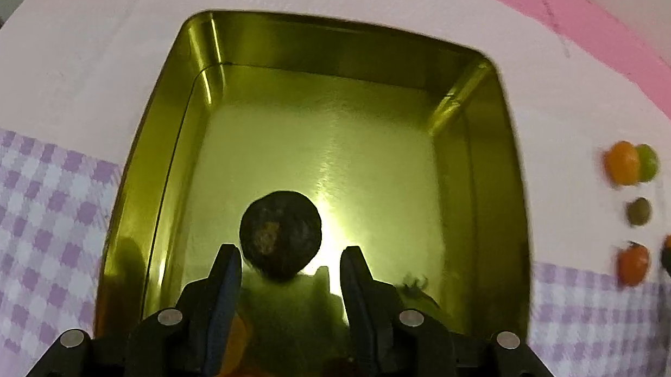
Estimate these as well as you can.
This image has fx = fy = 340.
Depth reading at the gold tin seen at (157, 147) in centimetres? 15 cm
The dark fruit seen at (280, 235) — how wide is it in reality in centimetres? 4 cm
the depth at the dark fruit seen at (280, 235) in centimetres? 14 cm
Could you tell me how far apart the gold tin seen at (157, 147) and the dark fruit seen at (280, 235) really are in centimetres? 7 cm
